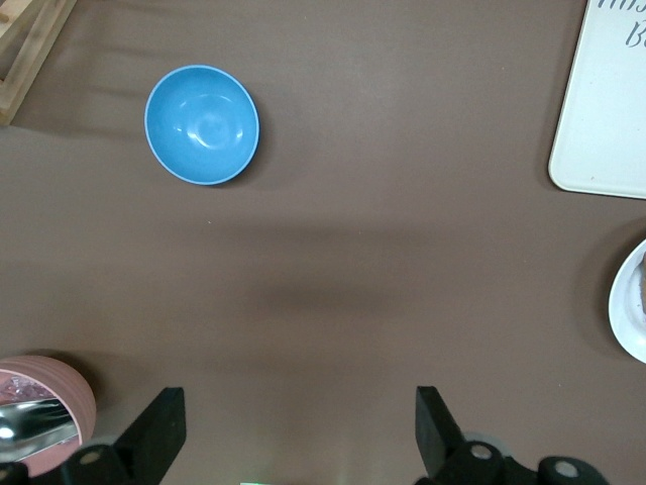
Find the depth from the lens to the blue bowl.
about 0.489 meters
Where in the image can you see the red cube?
red cube not visible
